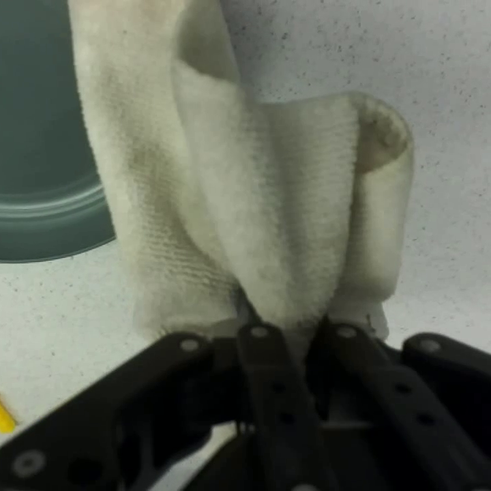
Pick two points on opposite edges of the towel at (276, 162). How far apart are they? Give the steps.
Physical size ≈ 9.3 cm
Edges: (97, 169), (412, 158)
Apparent size = √((412 − 97)² + (169 − 158)²) = 315 px
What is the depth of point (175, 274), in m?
0.15
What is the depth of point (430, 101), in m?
0.31
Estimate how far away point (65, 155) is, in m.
0.31
